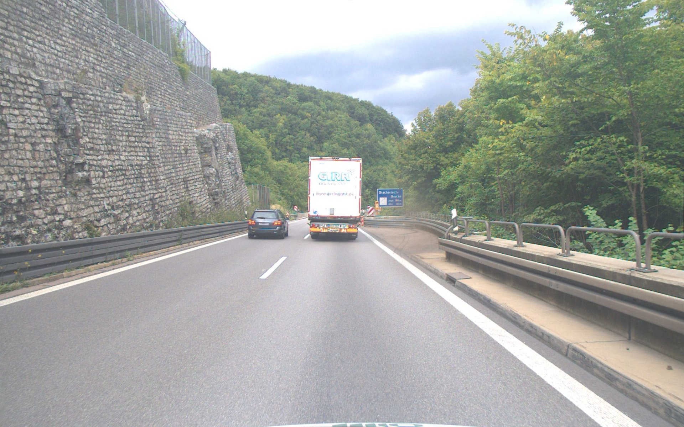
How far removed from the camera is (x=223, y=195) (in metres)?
38.7

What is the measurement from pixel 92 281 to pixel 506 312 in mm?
8414

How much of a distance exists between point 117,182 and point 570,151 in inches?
543

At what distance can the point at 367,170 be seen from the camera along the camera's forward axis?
88.5 feet

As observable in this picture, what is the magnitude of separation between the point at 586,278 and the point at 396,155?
164 ft

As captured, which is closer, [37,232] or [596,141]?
[37,232]

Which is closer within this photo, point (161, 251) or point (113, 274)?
point (113, 274)

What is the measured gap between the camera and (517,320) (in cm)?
797

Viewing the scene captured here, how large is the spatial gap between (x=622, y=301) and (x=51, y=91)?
1433cm

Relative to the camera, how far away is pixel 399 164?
5695 centimetres

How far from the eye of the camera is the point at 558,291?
8271 millimetres

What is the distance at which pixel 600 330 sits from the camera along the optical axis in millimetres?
6653

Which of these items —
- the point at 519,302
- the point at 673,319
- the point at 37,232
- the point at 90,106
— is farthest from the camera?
the point at 90,106

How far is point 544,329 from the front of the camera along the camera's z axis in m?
7.03

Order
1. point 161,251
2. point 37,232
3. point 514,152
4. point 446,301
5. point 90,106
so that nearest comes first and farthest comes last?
point 446,301 < point 37,232 < point 90,106 < point 161,251 < point 514,152

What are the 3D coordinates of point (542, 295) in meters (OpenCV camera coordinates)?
(2.99, 1.25, 8.83)

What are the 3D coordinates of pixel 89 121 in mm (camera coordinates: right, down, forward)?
(-7772, -2548, 17307)

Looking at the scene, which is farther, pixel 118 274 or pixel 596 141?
pixel 596 141

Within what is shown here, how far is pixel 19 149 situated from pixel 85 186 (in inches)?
128

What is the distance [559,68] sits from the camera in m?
16.2

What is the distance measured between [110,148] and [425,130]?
42.2 meters

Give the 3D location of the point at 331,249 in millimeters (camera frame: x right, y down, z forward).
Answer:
(-625, 1461, 22459)

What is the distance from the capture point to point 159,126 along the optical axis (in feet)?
85.4
